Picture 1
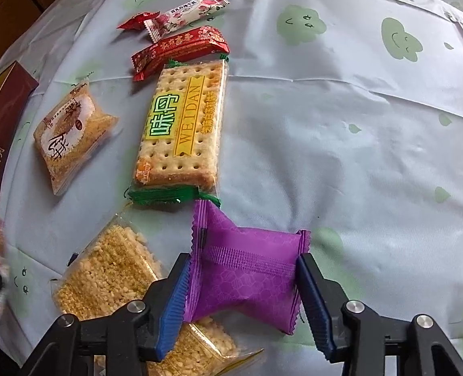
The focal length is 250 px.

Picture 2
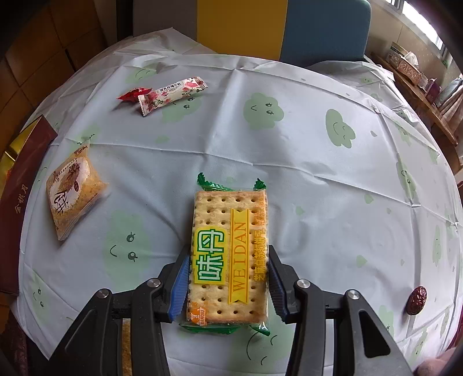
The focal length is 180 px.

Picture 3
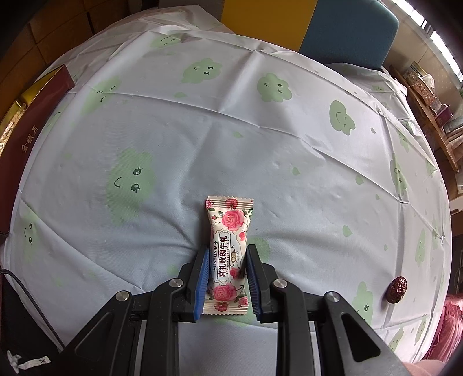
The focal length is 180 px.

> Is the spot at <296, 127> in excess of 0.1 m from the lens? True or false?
true
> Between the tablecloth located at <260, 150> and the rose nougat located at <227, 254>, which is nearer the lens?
The rose nougat is in front.
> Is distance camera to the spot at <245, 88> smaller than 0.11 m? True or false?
false
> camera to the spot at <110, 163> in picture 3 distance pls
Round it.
Around 0.13 m.
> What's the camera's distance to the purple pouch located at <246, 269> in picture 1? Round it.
Depth: 0.10 m.
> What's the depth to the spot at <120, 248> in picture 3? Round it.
0.11 m or so.
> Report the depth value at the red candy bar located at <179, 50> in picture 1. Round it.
Its depth is about 0.17 m.
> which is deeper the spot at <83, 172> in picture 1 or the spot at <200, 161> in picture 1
The spot at <83, 172> in picture 1, I'd say.
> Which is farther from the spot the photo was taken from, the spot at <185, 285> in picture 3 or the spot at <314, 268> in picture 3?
the spot at <314, 268> in picture 3
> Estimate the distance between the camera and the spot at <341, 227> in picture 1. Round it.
Its depth is about 0.12 m.
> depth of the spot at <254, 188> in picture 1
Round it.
The depth is 0.14 m.
